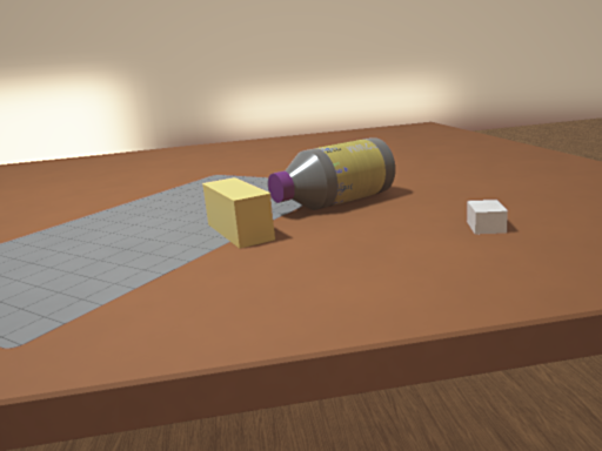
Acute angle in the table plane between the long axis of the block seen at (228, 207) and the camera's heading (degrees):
26°
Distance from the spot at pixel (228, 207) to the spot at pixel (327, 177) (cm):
11 cm
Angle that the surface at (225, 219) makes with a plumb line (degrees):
0°
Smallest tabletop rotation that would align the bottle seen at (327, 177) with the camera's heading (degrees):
57°
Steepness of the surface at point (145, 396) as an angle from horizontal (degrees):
90°
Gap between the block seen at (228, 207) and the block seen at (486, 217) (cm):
17 cm
